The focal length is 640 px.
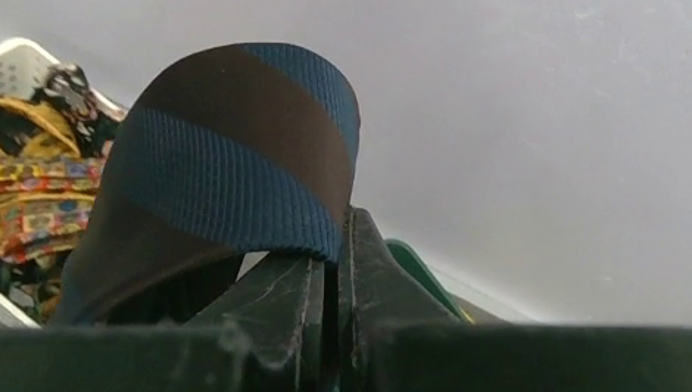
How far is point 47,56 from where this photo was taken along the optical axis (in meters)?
0.643

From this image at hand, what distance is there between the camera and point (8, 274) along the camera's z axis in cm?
54.8

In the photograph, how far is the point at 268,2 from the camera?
0.588 meters

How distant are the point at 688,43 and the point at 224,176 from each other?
50.2 centimetres

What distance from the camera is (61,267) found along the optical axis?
0.563m

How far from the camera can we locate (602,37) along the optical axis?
520 millimetres

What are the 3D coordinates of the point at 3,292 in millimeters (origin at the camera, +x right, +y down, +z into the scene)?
(-289, 81, 543)

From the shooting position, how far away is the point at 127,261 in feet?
0.387

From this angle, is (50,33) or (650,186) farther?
(50,33)

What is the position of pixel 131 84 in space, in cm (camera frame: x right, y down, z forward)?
(-24.7, -12.9, 72.6)

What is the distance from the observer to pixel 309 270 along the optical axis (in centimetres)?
10.0

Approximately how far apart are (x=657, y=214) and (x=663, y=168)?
2.48 inches

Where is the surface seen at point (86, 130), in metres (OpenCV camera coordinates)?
(-0.256, -0.065, 0.621)

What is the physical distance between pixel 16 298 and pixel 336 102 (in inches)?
19.67

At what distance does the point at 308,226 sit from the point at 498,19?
0.472m

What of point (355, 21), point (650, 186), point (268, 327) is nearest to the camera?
point (268, 327)

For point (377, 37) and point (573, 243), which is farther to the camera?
point (573, 243)

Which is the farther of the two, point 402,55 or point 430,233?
point 430,233

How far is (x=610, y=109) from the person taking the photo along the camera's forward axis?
22.42 inches

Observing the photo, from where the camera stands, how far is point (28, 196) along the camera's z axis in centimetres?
57.0

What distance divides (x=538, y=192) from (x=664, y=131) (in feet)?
0.463

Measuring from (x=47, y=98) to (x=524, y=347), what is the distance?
678 millimetres

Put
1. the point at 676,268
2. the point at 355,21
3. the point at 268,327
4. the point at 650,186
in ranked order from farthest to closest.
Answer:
the point at 676,268 > the point at 650,186 > the point at 355,21 > the point at 268,327
